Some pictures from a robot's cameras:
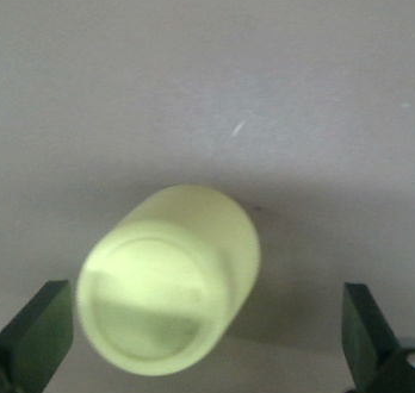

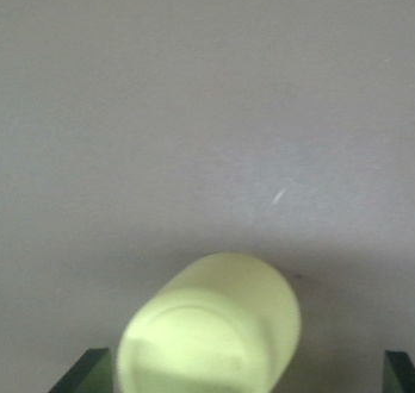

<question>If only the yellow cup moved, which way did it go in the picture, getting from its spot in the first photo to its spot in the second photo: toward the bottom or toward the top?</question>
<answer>Toward the bottom</answer>
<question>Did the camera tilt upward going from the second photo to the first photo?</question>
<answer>No</answer>
